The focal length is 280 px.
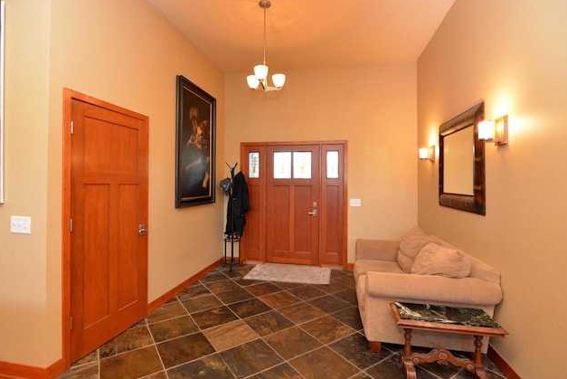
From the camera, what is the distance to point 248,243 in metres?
5.33

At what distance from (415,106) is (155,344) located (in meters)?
4.97

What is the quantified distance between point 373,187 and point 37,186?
441 centimetres

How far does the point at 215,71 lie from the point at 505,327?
5.15 m

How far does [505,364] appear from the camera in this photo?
215 cm

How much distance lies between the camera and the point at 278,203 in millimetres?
5199

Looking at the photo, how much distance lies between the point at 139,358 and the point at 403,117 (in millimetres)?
4882

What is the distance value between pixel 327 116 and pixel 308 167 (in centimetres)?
99

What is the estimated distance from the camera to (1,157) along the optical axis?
2088mm

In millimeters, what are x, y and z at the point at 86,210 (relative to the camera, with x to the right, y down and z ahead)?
(-1704, 180, 2385)

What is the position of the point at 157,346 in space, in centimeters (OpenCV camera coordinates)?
(-116, 145, 254)

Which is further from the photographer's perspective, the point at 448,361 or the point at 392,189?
the point at 392,189

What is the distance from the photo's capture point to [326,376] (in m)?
2.15

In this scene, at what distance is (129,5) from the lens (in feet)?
9.52

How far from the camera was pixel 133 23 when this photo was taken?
296 cm

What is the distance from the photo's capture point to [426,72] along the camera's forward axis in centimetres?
419

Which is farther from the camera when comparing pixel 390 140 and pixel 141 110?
pixel 390 140

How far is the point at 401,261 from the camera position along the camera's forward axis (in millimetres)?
3342

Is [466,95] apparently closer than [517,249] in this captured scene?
No

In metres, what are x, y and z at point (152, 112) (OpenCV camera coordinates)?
(-1.54, -0.90, 3.24)

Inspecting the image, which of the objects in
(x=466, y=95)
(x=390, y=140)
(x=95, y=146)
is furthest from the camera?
(x=390, y=140)

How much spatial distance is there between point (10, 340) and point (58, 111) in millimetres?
1806

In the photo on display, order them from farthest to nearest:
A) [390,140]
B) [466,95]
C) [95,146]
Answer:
1. [390,140]
2. [466,95]
3. [95,146]
